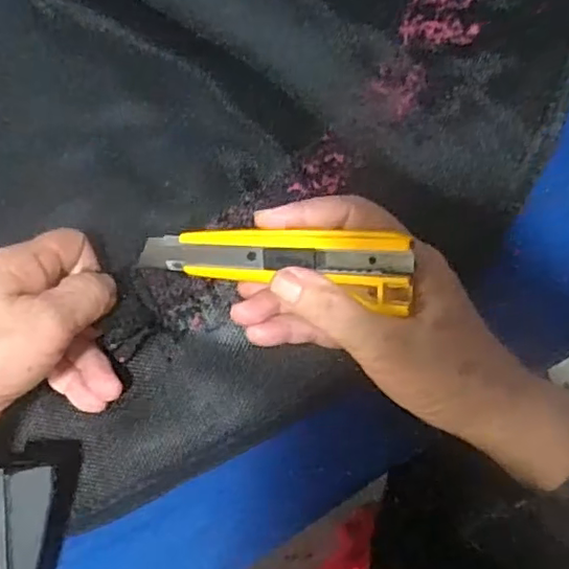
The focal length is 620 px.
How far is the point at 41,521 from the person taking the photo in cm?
29.3

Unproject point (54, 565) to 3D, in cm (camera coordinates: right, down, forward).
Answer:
(-12.1, 14.8, 31.9)

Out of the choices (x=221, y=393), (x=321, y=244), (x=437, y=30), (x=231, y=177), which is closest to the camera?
(x=321, y=244)

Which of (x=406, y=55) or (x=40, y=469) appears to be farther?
(x=406, y=55)

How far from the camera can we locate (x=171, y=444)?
0.337 meters

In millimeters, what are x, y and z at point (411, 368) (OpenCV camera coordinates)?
(59, 39, 291)

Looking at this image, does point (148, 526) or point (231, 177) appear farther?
point (231, 177)

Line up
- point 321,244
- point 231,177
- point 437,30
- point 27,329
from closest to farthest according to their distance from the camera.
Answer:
point 27,329 < point 321,244 < point 231,177 < point 437,30

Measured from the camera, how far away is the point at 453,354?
29.1cm

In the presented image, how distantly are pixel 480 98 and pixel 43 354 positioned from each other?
31.3cm

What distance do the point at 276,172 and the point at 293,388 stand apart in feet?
0.431

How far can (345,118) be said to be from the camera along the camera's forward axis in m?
0.399

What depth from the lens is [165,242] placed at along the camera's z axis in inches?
13.61

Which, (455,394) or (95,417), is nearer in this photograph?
(455,394)

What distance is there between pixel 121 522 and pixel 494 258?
0.879 ft

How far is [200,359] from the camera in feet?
1.145

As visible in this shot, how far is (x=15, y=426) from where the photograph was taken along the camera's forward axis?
33.6cm

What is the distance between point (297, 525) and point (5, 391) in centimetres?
17.6

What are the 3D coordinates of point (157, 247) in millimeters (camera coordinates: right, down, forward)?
(-72, -21, 348)

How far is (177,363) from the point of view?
0.349 m

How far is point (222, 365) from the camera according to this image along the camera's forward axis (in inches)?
13.70

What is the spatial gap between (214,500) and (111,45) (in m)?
0.305

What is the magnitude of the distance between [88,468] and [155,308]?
0.311ft
